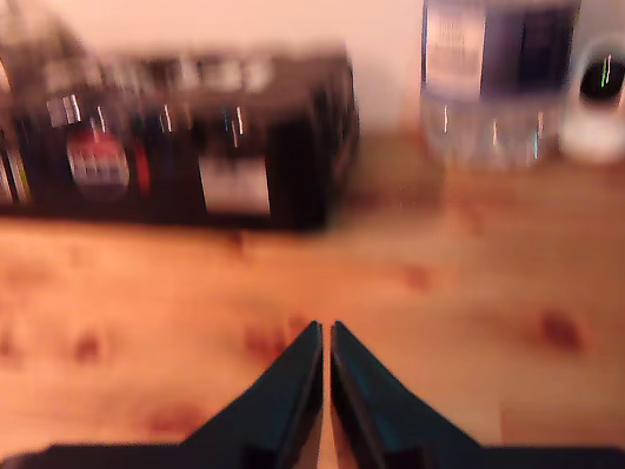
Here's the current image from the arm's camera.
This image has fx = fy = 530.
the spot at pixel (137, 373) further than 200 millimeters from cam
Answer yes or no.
yes
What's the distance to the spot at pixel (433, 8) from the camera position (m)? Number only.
0.524
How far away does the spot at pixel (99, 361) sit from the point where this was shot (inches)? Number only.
14.6
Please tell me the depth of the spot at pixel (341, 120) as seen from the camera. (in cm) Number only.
55.4
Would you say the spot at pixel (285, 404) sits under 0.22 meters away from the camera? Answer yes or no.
yes
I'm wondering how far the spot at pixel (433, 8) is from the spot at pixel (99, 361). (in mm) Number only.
437
